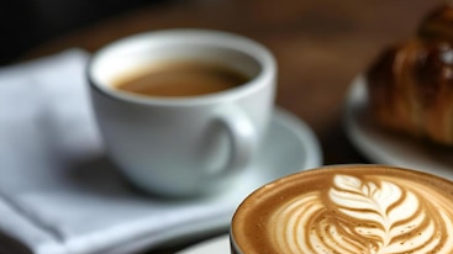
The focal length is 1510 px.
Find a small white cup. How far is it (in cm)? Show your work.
Pixel: (183, 121)
Edge pixels: (96, 116), (272, 104)
Span in the image = √((272 − 96)² + (116 − 104)²) = 176 px
Actual span ≈ 7.8 cm
Distance = focal length × actual span ÷ span in the image = 1510 × 7.8 ÷ 176 = 66.9 cm
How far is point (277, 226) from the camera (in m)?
0.51
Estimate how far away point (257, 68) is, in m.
0.71
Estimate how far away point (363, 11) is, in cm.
91.2
